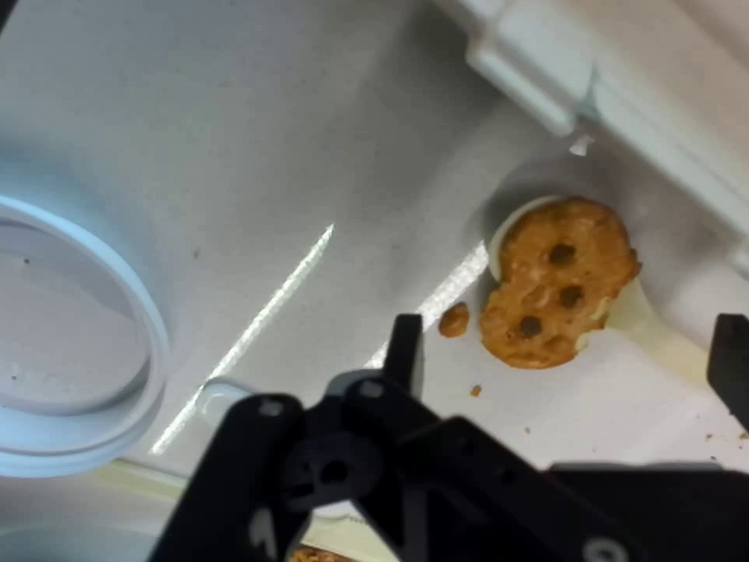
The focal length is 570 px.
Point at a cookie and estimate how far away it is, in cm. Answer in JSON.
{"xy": [560, 289], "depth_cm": 17.2}
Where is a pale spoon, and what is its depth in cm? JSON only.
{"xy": [657, 339], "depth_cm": 19.4}
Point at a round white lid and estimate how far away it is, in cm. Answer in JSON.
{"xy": [49, 336], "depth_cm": 17.8}
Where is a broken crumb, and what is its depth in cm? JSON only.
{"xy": [455, 320], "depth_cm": 18.5}
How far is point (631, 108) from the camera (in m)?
0.14
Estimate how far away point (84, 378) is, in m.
0.19
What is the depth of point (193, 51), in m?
0.15
